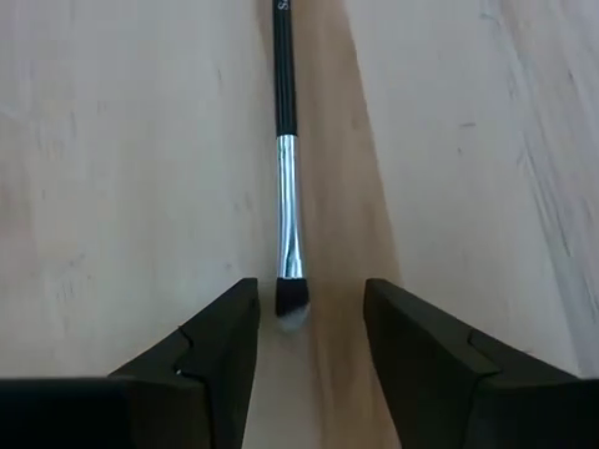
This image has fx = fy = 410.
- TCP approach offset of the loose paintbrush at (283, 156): 16 mm
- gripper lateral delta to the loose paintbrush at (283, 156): left 9 mm
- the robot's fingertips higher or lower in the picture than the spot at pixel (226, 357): higher
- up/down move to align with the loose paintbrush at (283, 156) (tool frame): up 36 mm
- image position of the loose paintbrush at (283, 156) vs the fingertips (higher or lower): higher
